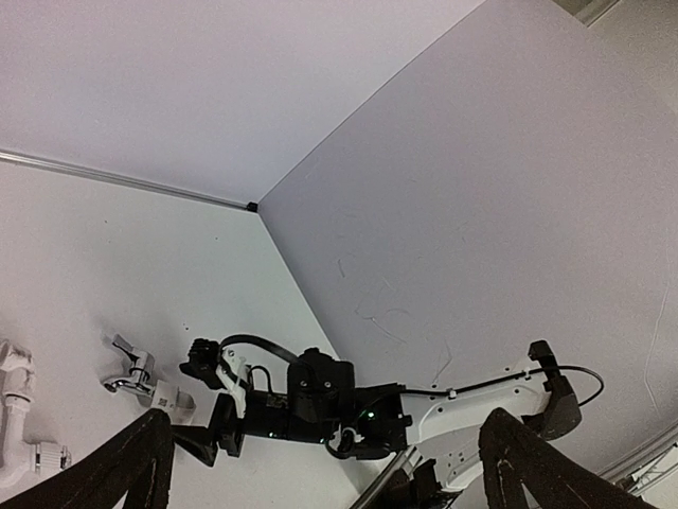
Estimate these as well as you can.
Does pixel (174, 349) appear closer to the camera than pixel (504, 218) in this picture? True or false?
True
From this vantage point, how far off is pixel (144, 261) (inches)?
21.6 inches
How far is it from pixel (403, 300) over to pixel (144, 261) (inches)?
21.2 inches
